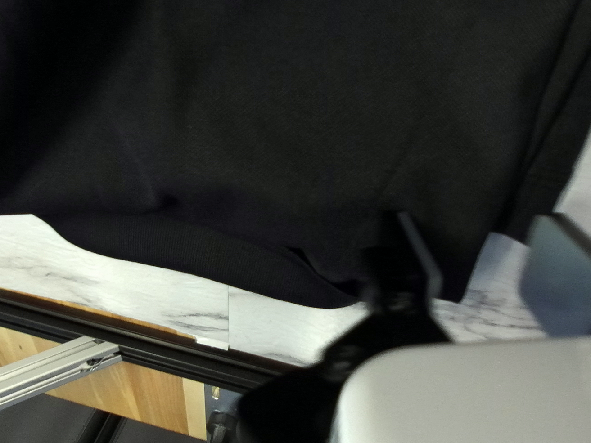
The t-shirt @ [263, 120] — depth?
A: 28.1 cm B: 15.5 cm
B
Compare the depth of the surface at [276, 8] and the surface at [412, 316]. Which is farther?
A: the surface at [276, 8] B: the surface at [412, 316]
A
Find the depth of the surface at [128, 173].
A: 35.3 cm B: 17.2 cm C: 4.1 cm D: 8.4 cm
B
Calculate the distance from the surface at [502, 125] to the t-shirt @ [263, 120].
A: 7.3 cm B: 3.6 cm C: 14.7 cm
A
More than 21 cm between the camera and the surface at [106, 329]?
A: No B: Yes
B
What's the depth of the surface at [246, 7] in this frame?
A: 3.4 cm B: 7.0 cm C: 1.7 cm D: 14.2 cm
D
distance camera the surface at [502, 125]
A: 14.4 cm B: 7.4 cm
A
